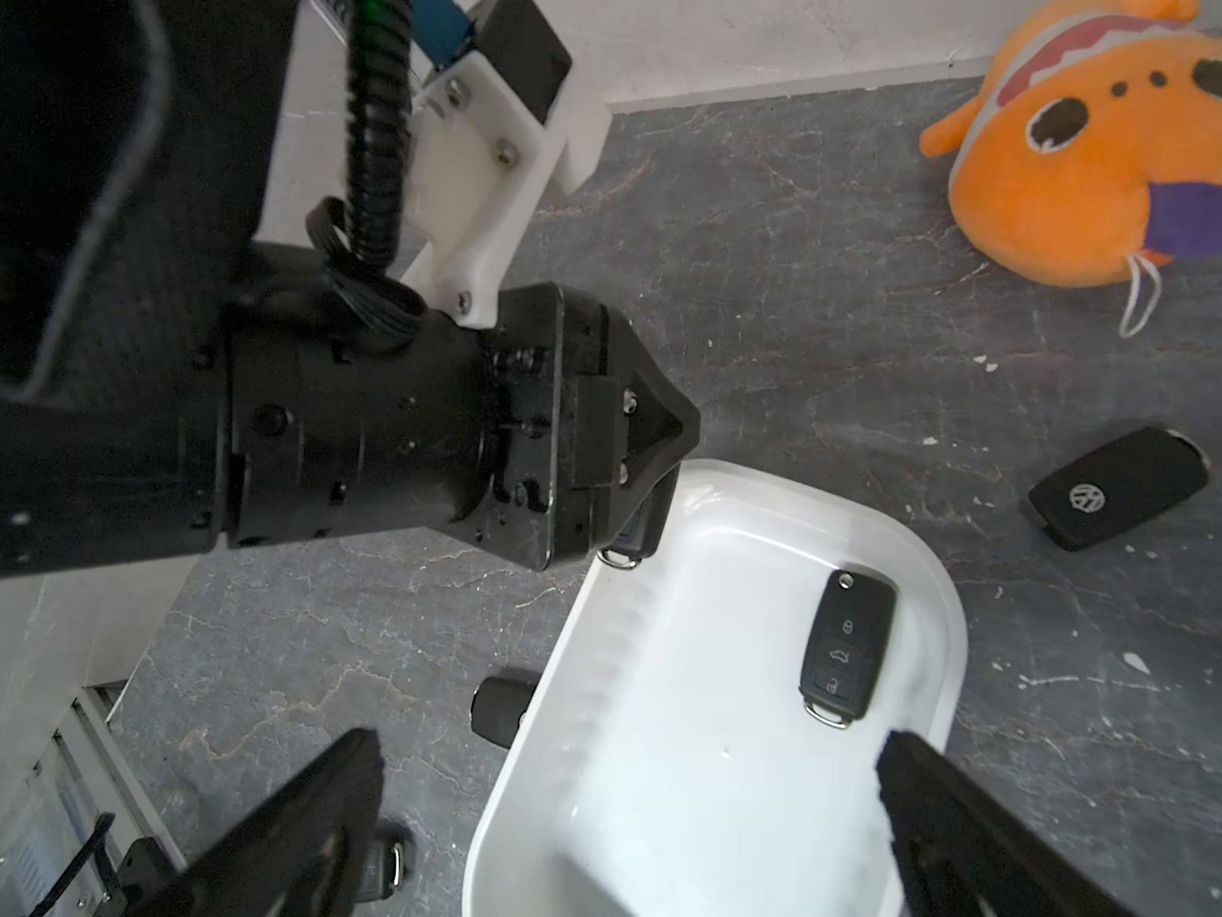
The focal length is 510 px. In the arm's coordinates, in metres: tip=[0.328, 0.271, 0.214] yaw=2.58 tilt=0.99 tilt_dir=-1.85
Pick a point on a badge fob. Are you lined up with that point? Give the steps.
Badge fob: pixel (1116, 487)
Where the gripper would land if lowered straight down: (790, 744)
Error right in the image ≈ 0.159 m
Error up in the image ≈ 0.099 m
Image right, in the arm's axes = (cos(yaw), sin(yaw)) = (cos(2.58), sin(2.58)) = (-0.846, 0.533)
Image up, in the arm's axes = (-sin(yaw), cos(yaw)) = (-0.533, -0.846)
Move = error right × image right + error up × image up = 0.159 × (-0.846, 0.533) + 0.099 × (-0.533, -0.846) = (-0.187, 0.001) m
Goal = tip + move = (0.328, 0.271) + (-0.187, 0.001) = (0.141, 0.272) m
Length of the move = √((-0.187)² + 0.001²) = 0.187 m
Lined up (within 0.02 m)? 0.187 ≥ 0.02, so no
